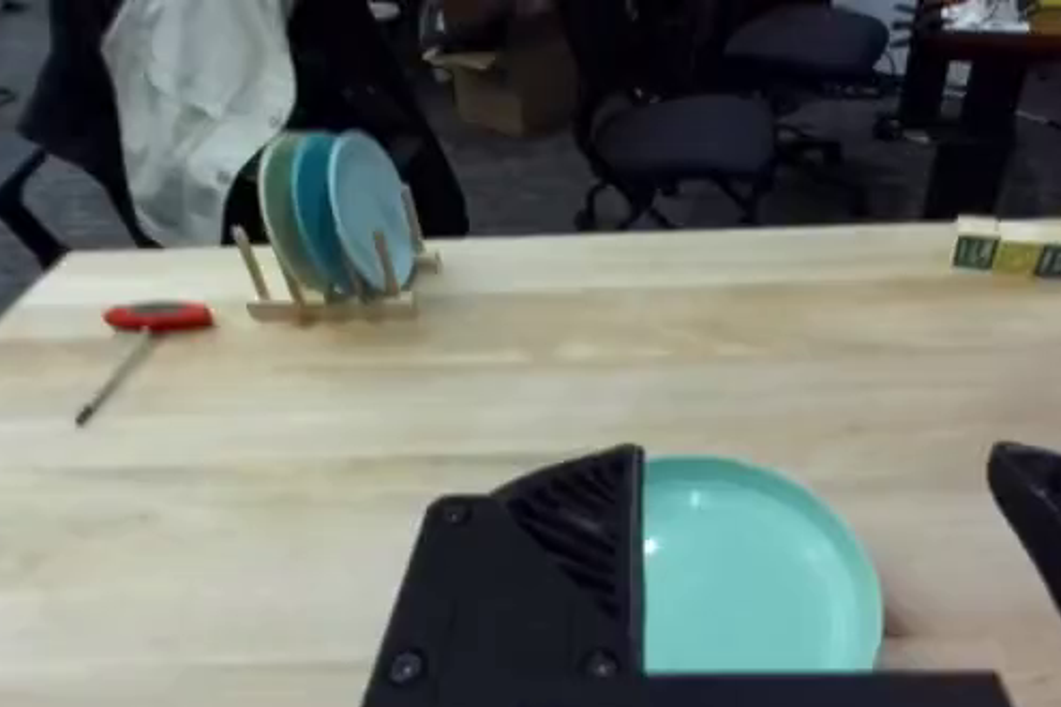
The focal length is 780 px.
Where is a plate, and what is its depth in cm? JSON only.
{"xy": [365, 183], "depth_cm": 58.4}
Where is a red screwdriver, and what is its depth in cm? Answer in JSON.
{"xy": [166, 318], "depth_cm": 58.8}
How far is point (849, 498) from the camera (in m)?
0.447
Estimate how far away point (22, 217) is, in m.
1.225
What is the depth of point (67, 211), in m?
2.543
